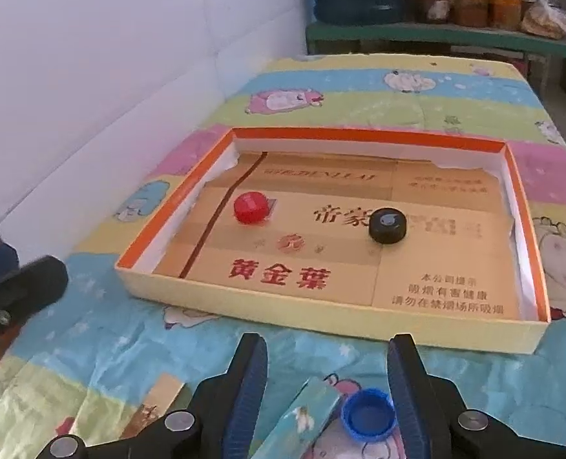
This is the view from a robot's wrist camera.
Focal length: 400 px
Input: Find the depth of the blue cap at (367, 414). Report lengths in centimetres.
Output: 19.8 cm
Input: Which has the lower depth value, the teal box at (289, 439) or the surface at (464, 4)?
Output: the teal box at (289, 439)
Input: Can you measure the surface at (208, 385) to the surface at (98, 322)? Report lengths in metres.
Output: 0.231 m
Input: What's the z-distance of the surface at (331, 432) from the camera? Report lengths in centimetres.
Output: 19.6 cm
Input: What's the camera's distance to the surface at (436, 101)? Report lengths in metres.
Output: 0.516 m
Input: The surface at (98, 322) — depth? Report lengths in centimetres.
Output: 28.4 cm
